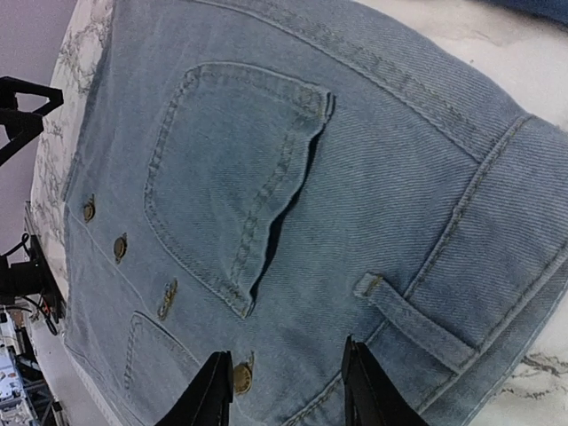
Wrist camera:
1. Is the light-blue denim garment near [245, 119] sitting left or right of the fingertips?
left
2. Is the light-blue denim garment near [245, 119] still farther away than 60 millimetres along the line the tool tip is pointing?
yes
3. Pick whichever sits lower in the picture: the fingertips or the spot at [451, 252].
the fingertips
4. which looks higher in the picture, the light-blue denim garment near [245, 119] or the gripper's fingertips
the light-blue denim garment near [245, 119]
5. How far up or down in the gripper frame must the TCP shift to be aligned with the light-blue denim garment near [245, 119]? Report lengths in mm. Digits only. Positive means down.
-62
